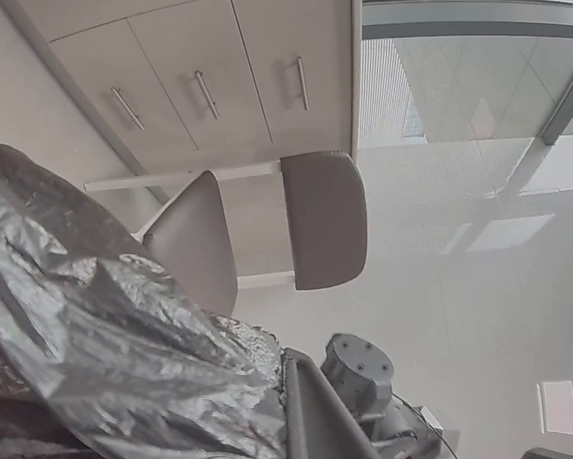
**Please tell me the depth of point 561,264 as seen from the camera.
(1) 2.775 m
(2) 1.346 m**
2

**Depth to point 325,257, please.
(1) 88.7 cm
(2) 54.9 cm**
1

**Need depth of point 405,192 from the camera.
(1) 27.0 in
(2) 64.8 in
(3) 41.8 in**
2

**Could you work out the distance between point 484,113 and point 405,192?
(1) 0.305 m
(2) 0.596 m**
2

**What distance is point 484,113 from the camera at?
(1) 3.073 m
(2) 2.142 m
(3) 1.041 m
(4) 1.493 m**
4

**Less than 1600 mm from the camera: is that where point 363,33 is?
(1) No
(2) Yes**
2

